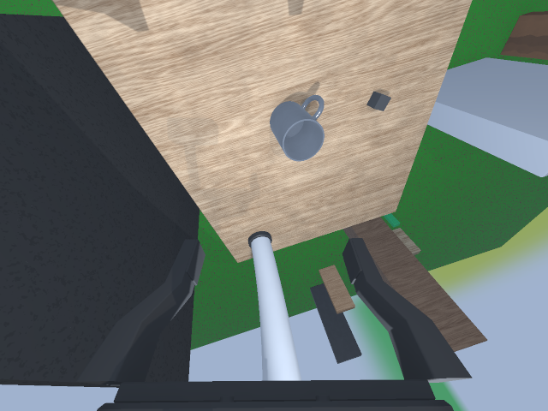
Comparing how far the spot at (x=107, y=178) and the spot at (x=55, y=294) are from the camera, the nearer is the spot at (x=55, y=294).
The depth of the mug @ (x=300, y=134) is 47.2 cm.
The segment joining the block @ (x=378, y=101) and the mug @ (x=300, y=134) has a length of 19.1 cm.
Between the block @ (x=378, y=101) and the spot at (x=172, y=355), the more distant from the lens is the spot at (x=172, y=355).
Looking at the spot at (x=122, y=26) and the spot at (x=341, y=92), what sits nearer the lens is the spot at (x=122, y=26).
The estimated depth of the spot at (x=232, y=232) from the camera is 68.1 cm.
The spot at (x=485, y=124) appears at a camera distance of 87.8 cm.
